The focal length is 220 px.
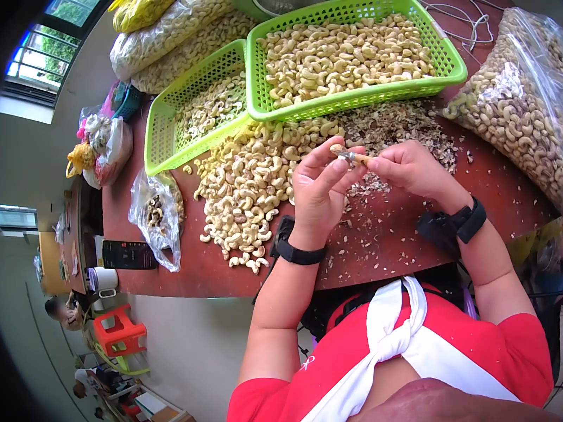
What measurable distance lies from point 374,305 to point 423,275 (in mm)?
153

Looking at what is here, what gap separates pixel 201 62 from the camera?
405 millimetres

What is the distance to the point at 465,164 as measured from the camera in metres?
0.247

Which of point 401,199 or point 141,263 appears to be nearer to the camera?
point 401,199

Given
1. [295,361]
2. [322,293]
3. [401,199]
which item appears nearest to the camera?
[295,361]

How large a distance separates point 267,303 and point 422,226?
0.250 metres

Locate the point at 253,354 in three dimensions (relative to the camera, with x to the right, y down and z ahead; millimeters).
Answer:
(-44, 197, 249)

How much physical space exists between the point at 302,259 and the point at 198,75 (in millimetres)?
483

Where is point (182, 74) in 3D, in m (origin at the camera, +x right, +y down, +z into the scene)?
(-0.259, -0.334, 0.422)

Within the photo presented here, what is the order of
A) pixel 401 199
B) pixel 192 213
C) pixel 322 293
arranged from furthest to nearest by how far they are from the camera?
pixel 192 213
pixel 322 293
pixel 401 199

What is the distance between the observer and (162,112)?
487mm

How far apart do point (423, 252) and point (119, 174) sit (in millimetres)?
934

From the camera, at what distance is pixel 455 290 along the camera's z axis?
30.4 cm

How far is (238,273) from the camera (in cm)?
40.1

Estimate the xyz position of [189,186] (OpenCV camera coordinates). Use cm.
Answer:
(-21.6, -5.7, 47.5)

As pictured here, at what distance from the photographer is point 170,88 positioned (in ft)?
1.476

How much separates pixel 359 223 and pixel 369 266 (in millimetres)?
70

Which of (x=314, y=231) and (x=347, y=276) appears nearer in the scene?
(x=314, y=231)

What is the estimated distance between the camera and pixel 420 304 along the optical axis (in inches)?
7.57

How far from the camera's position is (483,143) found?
0.762ft

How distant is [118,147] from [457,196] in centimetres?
84.5

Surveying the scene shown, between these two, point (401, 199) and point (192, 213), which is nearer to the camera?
point (401, 199)

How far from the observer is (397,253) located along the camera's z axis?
0.291m
